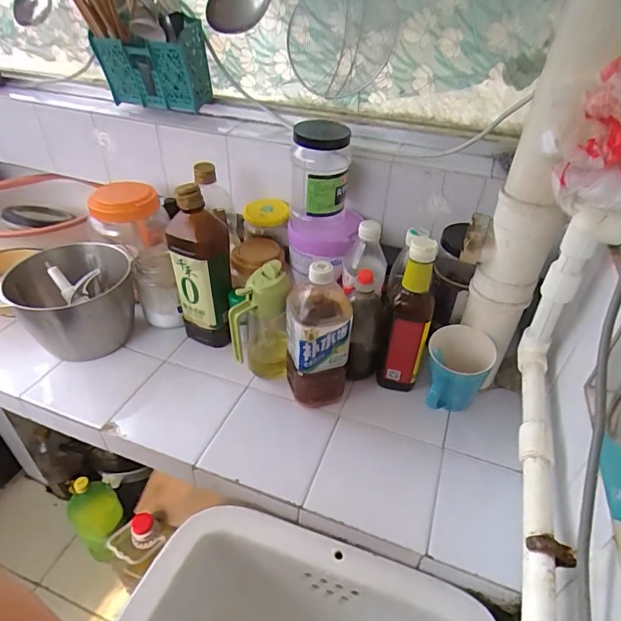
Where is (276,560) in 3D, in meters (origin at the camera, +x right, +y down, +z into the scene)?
(-0.041, 0.304, 0.531)

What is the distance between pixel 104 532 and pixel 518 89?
119.2cm

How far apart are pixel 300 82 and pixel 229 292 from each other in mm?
407

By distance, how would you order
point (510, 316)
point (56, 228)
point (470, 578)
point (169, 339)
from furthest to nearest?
point (56, 228)
point (169, 339)
point (510, 316)
point (470, 578)

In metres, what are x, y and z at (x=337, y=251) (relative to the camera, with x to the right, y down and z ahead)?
(0.044, -0.095, 0.699)

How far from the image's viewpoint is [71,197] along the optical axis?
1.02m

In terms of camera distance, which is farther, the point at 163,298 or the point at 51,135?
the point at 51,135

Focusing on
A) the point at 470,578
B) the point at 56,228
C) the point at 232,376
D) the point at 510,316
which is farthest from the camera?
the point at 56,228

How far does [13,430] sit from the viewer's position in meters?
1.11

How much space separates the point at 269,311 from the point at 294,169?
22.3 cm

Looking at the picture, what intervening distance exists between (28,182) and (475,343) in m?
1.04

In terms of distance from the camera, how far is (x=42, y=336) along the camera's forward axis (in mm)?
671

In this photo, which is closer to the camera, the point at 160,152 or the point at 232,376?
the point at 232,376

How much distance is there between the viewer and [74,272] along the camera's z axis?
76.9cm

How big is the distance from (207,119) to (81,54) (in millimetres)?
334

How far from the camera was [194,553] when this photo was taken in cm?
53.6

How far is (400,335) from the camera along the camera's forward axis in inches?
24.41

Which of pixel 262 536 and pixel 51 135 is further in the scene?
pixel 51 135

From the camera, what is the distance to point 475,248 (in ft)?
1.85

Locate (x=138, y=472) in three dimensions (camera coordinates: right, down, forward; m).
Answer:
(-0.492, 0.461, 1.244)

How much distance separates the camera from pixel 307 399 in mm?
631

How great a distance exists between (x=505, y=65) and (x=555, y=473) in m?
0.58

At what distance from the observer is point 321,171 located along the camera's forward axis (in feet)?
2.19
